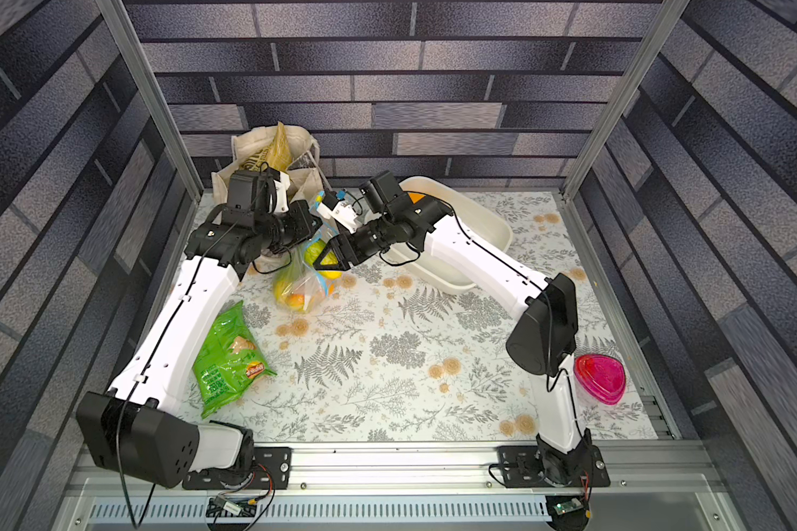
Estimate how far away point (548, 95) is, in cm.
102.8
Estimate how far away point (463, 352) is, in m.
0.905
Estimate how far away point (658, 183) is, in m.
0.891
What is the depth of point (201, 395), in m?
0.791
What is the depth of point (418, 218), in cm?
61.5
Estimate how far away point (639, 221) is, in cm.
95.6
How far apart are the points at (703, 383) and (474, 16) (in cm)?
90.3
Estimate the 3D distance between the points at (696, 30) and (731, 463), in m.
0.844
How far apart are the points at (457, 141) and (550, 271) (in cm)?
44.4
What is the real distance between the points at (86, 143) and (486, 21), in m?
0.893
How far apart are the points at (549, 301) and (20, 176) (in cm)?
84.4
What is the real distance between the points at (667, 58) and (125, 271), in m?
1.333
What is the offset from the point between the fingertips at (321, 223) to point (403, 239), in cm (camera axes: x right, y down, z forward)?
14.9, 2.7, -13.8
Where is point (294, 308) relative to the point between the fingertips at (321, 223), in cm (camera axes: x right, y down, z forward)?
-6.7, 18.5, 7.7
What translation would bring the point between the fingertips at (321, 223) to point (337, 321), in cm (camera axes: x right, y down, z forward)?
1.9, 23.8, 18.6
